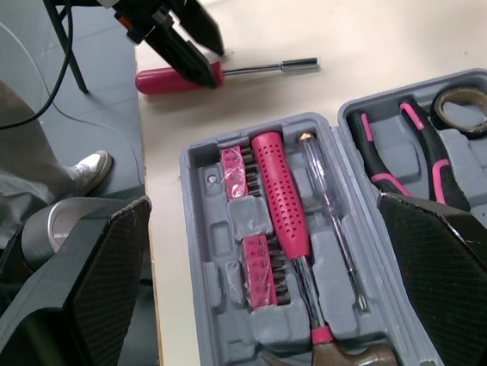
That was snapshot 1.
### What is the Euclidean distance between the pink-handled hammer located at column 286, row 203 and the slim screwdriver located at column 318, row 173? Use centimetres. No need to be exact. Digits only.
4

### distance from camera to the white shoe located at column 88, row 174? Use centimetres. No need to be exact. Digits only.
114

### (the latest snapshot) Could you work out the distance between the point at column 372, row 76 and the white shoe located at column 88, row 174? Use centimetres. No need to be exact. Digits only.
107

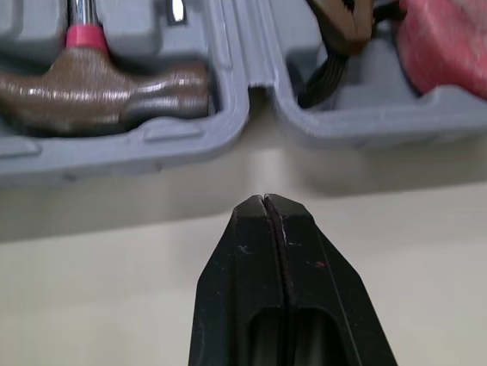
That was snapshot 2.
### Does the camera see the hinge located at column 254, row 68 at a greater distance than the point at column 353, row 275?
yes

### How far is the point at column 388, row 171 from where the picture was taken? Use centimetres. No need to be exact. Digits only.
11

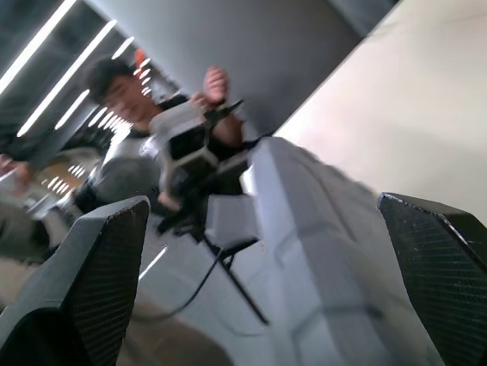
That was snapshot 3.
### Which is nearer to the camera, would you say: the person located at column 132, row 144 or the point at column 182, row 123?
point at column 182, row 123

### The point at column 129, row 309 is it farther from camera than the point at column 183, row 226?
no

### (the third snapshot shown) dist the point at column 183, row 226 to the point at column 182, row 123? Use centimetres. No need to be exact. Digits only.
10

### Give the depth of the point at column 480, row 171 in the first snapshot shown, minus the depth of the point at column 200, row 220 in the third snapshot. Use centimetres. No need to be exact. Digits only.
-10

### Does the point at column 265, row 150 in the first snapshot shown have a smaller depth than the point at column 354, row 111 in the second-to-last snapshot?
no

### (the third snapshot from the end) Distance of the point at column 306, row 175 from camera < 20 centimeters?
no

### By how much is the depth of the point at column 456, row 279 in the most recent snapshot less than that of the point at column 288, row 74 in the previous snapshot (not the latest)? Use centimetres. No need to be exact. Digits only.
4

